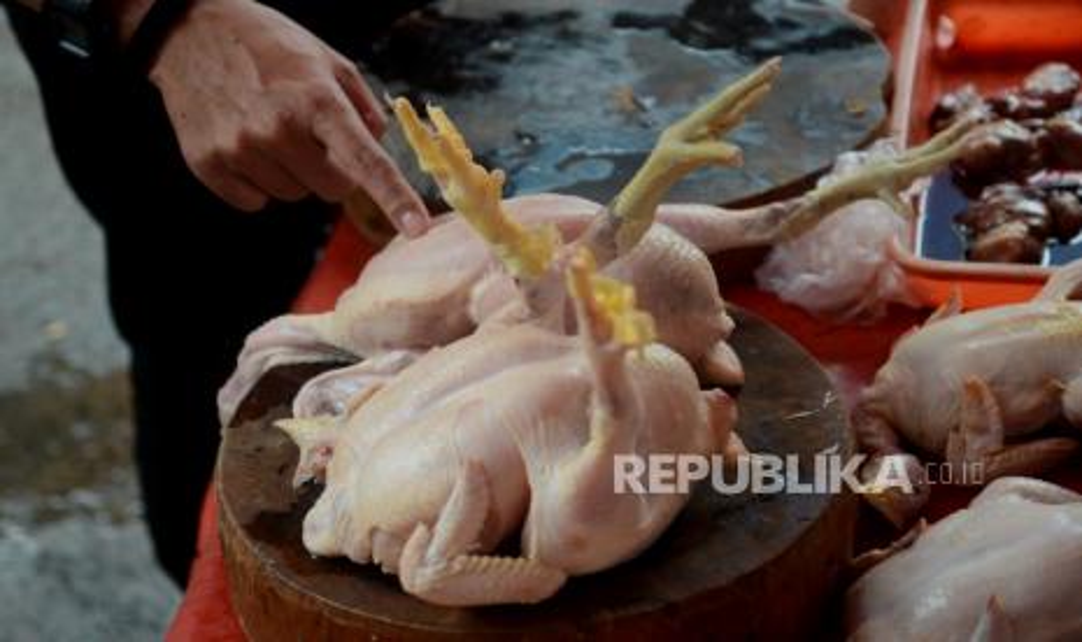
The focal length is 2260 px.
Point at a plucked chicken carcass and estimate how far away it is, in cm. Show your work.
Location: (478, 284)
Endpoints: (219, 396), (959, 138)
Span in the image = √((959 − 219)² + (396 − 138)²) = 784 px
True span ≈ 45.0 cm
Depth = focal length × true span / span in the image = 2260 × 45.0 / 784 = 129.7 cm
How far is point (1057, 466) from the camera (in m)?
1.343
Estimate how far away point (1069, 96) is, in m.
1.789
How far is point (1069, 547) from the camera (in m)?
1.163
